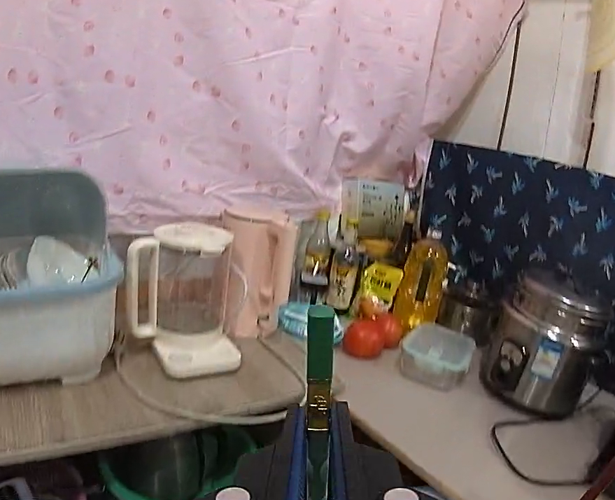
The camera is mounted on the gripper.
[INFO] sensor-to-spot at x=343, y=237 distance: 115.0 centimetres
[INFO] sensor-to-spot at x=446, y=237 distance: 127.2 centimetres
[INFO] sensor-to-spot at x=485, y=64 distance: 115.9 centimetres
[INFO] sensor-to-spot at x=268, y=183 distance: 100.2 centimetres
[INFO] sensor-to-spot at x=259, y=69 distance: 87.8 centimetres
